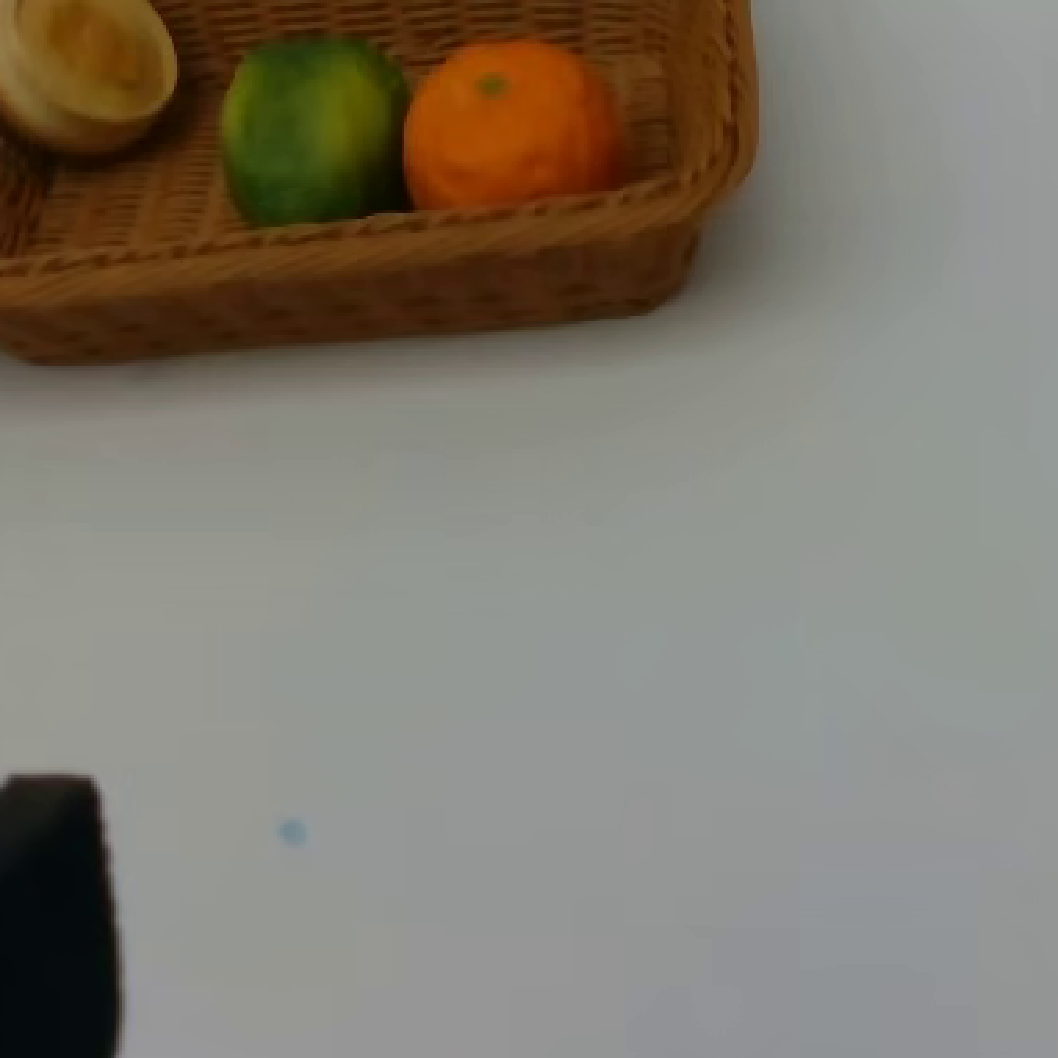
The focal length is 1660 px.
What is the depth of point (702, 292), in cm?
56.1
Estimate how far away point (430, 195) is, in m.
0.535
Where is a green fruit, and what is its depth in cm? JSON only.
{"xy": [311, 106], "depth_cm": 54.2}
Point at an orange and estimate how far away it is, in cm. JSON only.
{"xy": [516, 120], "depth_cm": 52.5}
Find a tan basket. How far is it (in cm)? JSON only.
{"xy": [59, 258], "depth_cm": 51.4}
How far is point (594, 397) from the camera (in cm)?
53.5
